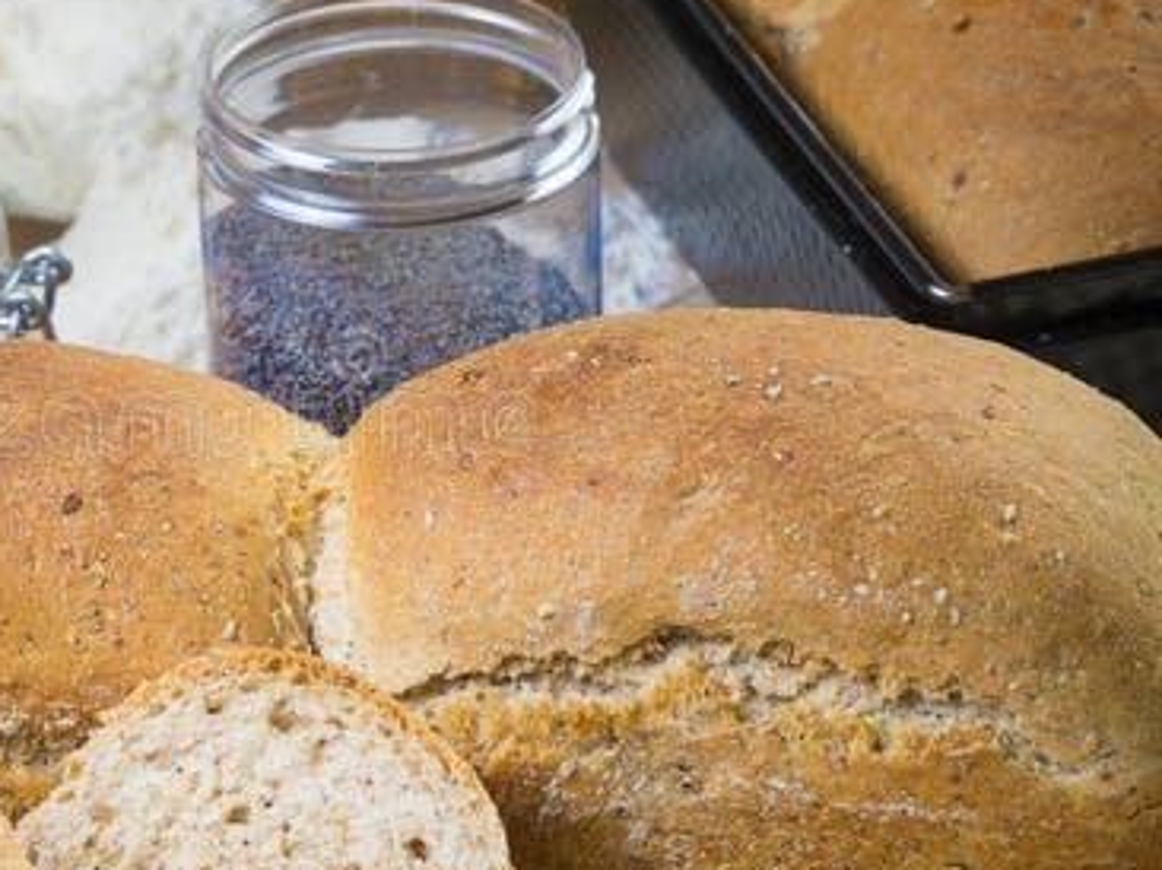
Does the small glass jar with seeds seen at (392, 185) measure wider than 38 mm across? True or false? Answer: true
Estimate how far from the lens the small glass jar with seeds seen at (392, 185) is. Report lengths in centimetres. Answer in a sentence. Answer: In this image, the depth of the small glass jar with seeds seen at (392, 185) is roughly 111.5 cm.
